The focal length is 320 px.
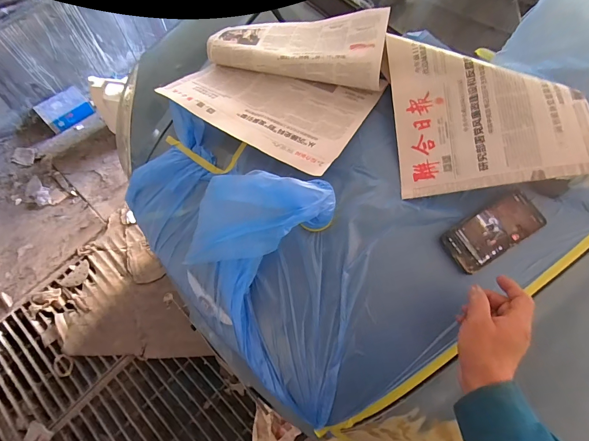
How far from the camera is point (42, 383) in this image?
1315mm

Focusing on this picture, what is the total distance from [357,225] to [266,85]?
368 millimetres

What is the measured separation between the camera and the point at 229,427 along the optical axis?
4.071 feet

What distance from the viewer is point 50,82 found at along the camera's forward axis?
185.7 cm

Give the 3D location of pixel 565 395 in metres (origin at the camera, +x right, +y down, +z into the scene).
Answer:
(0.421, 0.272, 0.513)

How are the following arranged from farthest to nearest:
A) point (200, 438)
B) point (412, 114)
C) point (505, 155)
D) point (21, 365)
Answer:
point (21, 365) → point (200, 438) → point (412, 114) → point (505, 155)

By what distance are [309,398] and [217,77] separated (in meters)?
0.668

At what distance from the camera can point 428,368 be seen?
518 mm

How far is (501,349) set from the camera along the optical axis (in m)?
0.398

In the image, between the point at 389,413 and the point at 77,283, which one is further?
the point at 77,283

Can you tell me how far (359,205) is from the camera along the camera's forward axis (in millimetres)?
560

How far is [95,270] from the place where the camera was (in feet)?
4.958

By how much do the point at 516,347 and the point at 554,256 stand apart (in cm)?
22.0

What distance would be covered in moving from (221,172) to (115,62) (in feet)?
6.451

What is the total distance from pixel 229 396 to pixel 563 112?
133.5 centimetres

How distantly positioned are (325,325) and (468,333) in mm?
214

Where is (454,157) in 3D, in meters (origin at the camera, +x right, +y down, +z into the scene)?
(0.263, -0.104, 0.536)

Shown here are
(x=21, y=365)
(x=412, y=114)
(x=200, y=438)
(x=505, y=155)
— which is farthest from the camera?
(x=21, y=365)

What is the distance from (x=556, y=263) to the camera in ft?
1.750

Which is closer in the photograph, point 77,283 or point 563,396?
point 563,396

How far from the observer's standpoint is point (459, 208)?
549 mm

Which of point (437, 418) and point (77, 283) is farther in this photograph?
point (77, 283)

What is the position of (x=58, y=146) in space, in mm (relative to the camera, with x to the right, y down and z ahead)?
(-1354, -423, 1839)
